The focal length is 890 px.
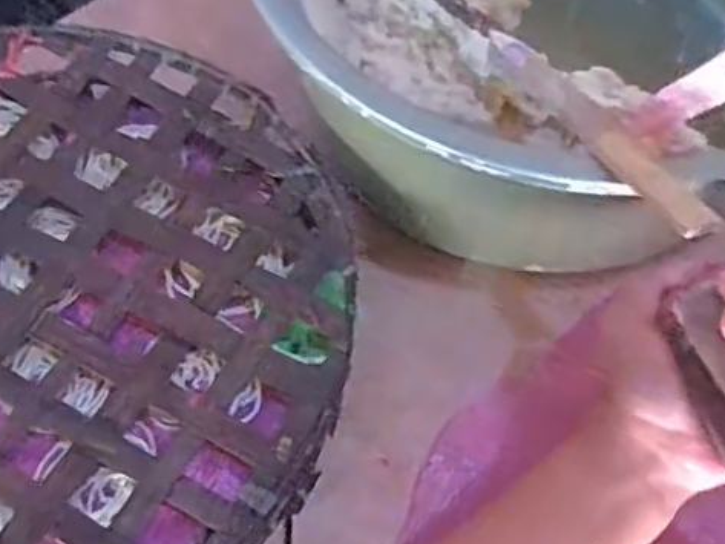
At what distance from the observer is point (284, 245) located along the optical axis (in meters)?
0.55

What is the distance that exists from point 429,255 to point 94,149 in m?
0.23

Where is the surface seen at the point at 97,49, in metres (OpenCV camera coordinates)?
(-0.178, -0.148, 0.602)

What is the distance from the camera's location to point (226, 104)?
1.901 feet

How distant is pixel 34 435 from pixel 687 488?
1.126 ft

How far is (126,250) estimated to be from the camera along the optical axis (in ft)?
1.81

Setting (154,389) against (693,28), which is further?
(693,28)

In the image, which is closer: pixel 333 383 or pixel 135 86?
pixel 333 383

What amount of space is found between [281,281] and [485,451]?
6.37 inches

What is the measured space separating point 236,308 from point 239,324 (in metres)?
0.01

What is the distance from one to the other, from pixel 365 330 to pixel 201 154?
154 mm

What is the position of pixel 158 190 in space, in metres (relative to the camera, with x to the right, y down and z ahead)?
(-0.130, -0.051, 0.566)

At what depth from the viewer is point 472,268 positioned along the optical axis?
59.9cm

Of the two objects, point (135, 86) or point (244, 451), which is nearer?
point (244, 451)

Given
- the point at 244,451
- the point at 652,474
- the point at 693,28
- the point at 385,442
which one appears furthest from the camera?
the point at 693,28

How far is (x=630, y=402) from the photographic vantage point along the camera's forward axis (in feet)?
1.35

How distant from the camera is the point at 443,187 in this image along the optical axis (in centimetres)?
55.9

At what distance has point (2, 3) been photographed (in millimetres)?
1362

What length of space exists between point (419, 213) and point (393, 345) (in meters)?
0.09

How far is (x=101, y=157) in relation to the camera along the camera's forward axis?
0.57m

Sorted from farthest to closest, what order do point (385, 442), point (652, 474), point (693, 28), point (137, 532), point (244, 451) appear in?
point (693, 28) → point (385, 442) → point (244, 451) → point (137, 532) → point (652, 474)

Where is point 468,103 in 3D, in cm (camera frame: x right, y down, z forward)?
(5.9, -9.5, 52.8)

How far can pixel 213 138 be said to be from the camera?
0.57m
